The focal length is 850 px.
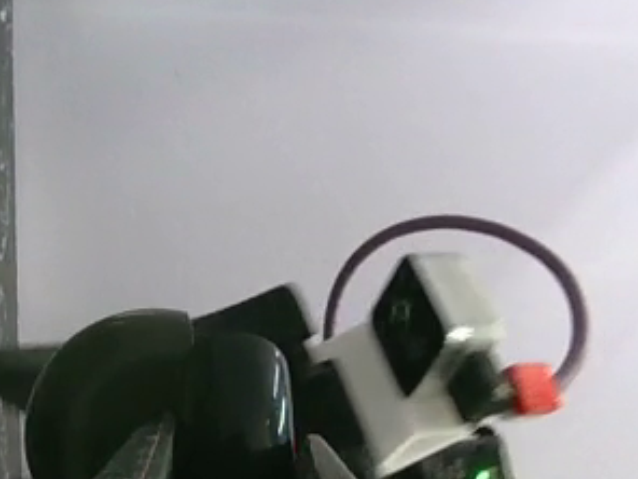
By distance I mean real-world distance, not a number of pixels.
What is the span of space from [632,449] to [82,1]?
73.6 cm

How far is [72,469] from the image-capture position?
151 mm

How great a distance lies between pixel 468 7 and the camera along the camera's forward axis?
882 millimetres

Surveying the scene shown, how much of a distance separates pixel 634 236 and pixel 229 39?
45.9cm

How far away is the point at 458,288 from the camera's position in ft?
1.004

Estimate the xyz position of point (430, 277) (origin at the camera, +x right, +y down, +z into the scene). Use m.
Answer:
(0.039, 0.014, 0.304)

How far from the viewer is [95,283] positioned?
843mm

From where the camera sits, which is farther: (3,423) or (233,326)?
(3,423)

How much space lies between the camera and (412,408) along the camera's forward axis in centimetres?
30.5

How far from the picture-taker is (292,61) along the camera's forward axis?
861 millimetres

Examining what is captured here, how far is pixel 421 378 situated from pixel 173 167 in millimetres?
589

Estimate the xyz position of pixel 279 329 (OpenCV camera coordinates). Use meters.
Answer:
(-0.015, 0.033, 0.311)

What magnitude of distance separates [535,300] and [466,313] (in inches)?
24.75

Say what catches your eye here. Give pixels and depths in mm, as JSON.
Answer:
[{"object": "black puck", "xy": [242, 404], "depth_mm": 135}]

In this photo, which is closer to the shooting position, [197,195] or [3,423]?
[3,423]

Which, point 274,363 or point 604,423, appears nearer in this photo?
point 274,363

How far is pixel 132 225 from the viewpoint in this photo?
845mm

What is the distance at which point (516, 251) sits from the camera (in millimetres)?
896
